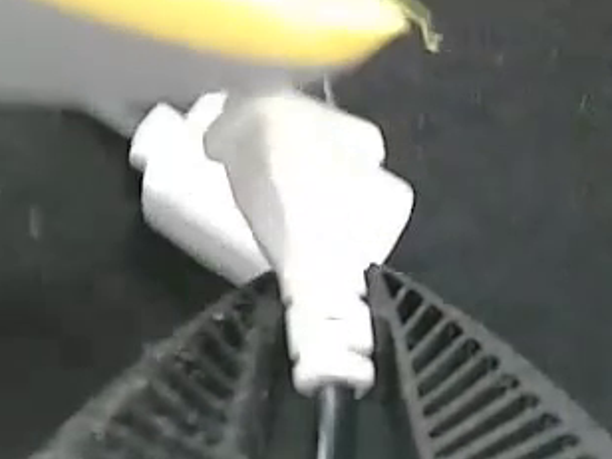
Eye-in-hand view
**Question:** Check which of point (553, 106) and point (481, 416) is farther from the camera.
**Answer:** point (553, 106)

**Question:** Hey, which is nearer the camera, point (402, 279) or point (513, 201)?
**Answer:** point (402, 279)

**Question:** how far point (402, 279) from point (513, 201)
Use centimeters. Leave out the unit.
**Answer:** 10.7

